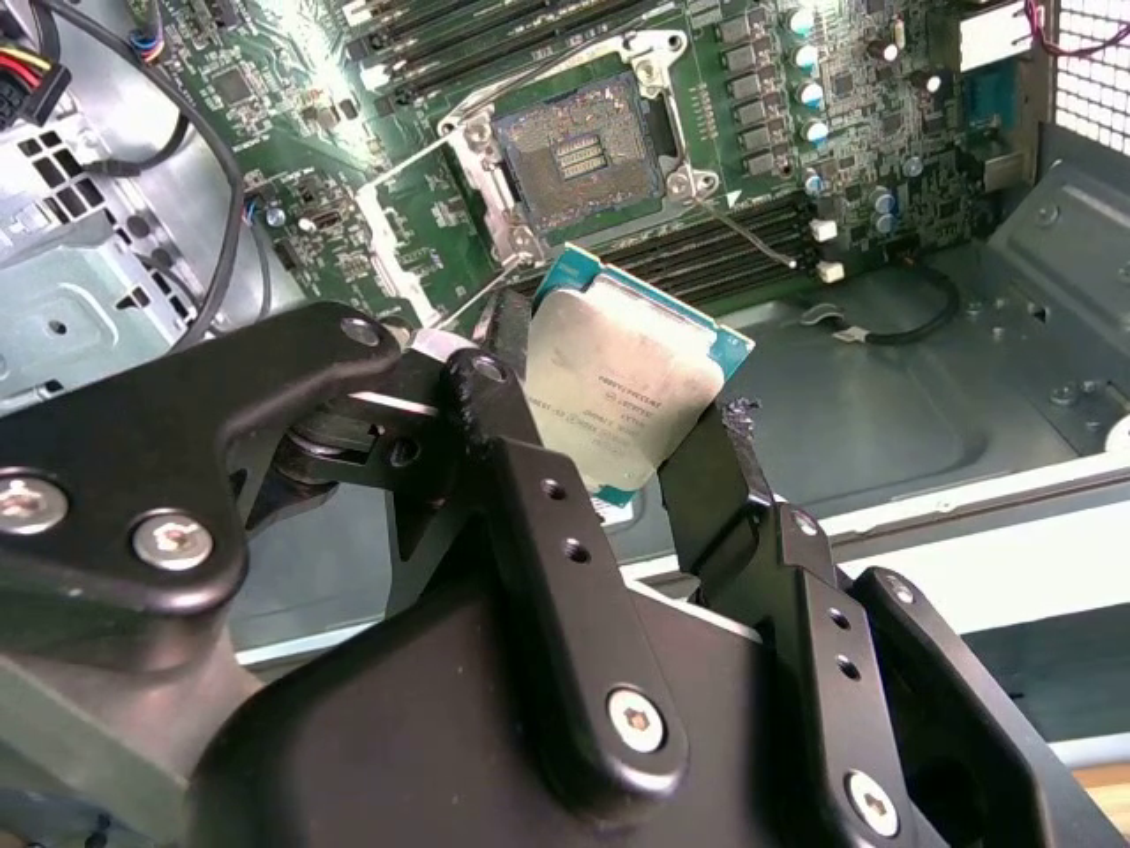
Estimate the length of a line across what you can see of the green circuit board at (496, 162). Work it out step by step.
Actual span ≈ 30.0 cm
Edge pixels: (241, 162), (957, 162)
Span in pixels = 957 − 241 = 716 px
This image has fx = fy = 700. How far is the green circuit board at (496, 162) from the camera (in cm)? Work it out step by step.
Distance from the camera = focal length × actual span ÷ span in pixels = 700 × 30.0 ÷ 716 = 29.3 cm
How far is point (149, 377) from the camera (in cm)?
7.9
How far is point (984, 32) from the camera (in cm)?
23.4
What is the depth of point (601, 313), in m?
0.135
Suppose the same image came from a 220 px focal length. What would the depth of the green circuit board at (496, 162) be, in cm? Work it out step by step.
Distance from the camera = focal length × actual span ÷ span in pixels = 220 × 30.0 ÷ 716 = 9.2 cm
